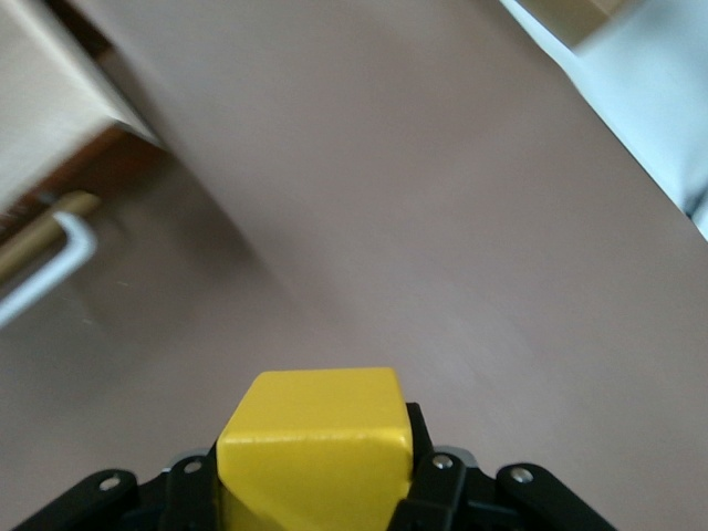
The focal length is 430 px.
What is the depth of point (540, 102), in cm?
45.3
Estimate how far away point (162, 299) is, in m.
0.454
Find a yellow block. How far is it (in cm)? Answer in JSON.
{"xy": [315, 443], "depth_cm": 10.6}
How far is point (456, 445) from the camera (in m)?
0.454
